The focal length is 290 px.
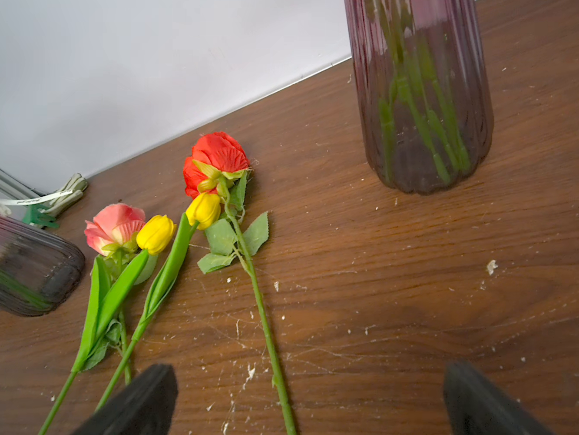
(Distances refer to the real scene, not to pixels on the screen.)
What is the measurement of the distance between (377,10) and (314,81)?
316 millimetres

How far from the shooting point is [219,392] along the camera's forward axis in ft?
0.767

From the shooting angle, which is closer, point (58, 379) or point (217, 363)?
point (217, 363)

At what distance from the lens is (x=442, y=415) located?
0.164m

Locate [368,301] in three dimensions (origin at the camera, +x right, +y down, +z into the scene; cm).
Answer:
(6.0, 5.9, 22.1)

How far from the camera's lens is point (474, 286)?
0.194 meters

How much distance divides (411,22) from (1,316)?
0.683 meters

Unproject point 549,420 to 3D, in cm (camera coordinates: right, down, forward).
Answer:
(12.9, 9.4, 14.5)

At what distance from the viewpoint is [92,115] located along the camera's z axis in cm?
59.2

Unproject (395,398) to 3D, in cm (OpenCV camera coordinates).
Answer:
(6.5, 10.3, 17.9)

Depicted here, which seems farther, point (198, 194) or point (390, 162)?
point (198, 194)

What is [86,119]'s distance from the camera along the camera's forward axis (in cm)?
60.2

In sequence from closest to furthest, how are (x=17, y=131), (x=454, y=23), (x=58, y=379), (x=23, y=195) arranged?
1. (x=454, y=23)
2. (x=58, y=379)
3. (x=17, y=131)
4. (x=23, y=195)

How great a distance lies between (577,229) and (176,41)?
1.791 feet

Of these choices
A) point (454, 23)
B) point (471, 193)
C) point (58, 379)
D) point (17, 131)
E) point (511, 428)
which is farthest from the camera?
point (17, 131)

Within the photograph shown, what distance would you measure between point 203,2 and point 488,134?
1.394 ft

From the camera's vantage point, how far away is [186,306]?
1.005 ft

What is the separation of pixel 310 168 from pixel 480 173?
6.66 inches

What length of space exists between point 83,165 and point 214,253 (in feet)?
1.876

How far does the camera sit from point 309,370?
0.696 feet

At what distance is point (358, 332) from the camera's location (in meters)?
0.212

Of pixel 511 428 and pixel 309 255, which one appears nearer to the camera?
pixel 511 428

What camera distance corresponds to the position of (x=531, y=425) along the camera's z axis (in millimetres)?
65
